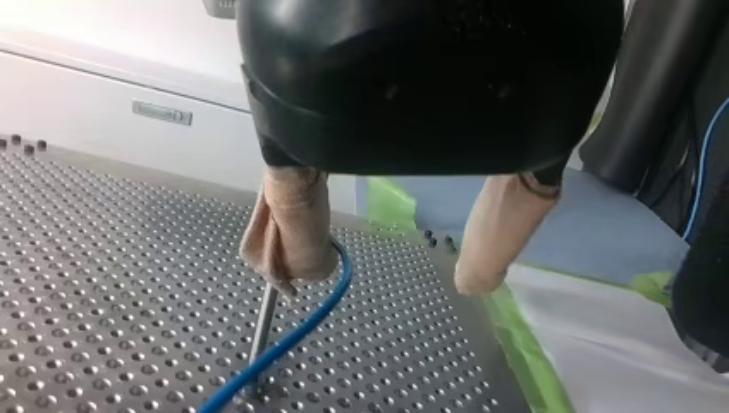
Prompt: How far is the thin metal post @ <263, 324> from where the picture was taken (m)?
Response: 0.303 m.

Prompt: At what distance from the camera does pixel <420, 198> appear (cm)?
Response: 85.0 cm.

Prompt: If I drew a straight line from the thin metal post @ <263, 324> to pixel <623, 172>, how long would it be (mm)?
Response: 1091 mm.

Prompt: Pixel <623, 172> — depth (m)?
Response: 1.178 m.

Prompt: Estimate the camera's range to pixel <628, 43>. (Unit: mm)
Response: 1219 mm.

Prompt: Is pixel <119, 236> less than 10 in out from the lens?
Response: No.

